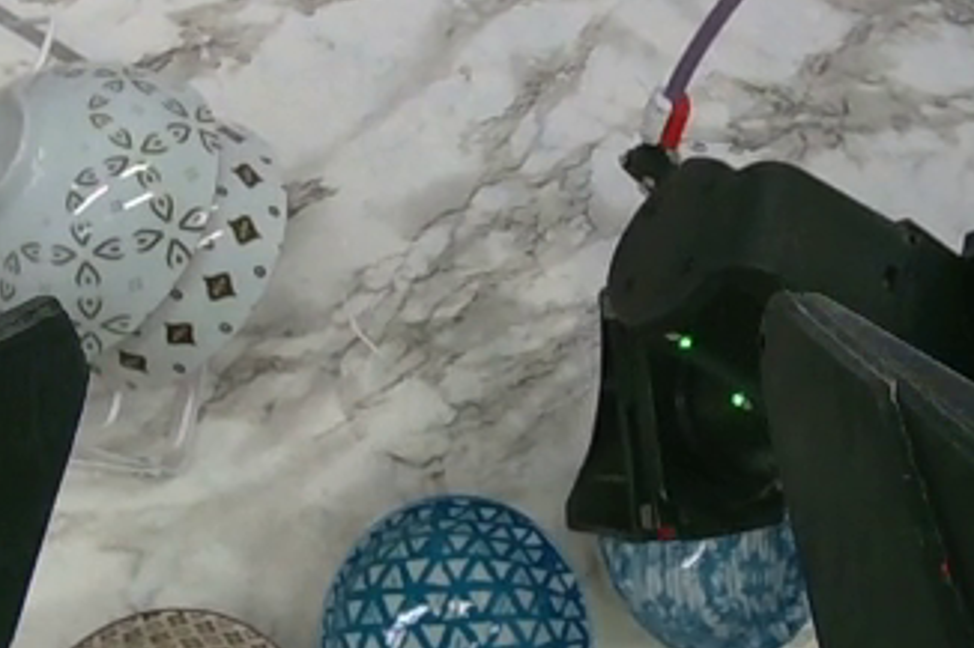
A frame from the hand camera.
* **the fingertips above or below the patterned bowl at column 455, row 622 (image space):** above
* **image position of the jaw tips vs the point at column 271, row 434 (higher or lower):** higher
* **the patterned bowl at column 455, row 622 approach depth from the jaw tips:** 7.6 cm
